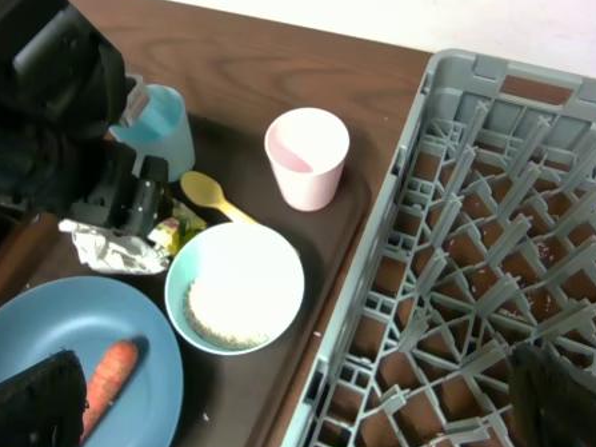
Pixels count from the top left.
To get to the carrot in this view, which way must the bowl at column 243, row 260 slide, left or right?
Left
Quick check: is the bowl at column 243, row 260 more than 0.084 metres wide? Yes or no?
Yes
vertically in the picture, does the bowl at column 243, row 260 go down or up to reach the carrot?
Down
